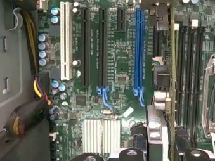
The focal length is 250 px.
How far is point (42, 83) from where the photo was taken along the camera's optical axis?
28.3cm

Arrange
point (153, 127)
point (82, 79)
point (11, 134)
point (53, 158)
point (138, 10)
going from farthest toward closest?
point (53, 158) → point (82, 79) → point (138, 10) → point (11, 134) → point (153, 127)

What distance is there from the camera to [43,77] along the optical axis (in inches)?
11.30

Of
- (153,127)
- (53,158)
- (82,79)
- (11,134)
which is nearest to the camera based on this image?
(153,127)

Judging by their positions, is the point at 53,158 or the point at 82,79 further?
the point at 53,158

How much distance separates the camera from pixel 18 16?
0.808 ft

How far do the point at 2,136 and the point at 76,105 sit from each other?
89 millimetres

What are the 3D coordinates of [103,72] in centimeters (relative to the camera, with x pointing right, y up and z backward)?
(-0.4, 0.9, -29.0)

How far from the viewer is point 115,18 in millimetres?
278

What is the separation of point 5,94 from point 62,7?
10.3 centimetres

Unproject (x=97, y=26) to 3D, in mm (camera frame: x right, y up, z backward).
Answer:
(-11, 61, -282)

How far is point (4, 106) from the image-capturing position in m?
0.249

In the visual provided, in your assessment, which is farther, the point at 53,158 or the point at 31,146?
the point at 53,158

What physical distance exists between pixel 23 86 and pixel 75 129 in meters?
0.078

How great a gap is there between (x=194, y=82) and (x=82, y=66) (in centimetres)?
13.1

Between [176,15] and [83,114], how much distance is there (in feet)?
0.518

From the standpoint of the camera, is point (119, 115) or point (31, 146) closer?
point (31, 146)

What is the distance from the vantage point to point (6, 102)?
0.251 metres

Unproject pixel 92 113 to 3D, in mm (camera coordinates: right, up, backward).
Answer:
(-17, -39, -305)

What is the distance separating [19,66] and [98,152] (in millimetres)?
133

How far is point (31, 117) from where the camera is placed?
24.5cm

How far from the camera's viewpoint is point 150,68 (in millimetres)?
284

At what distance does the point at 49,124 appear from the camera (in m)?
0.312
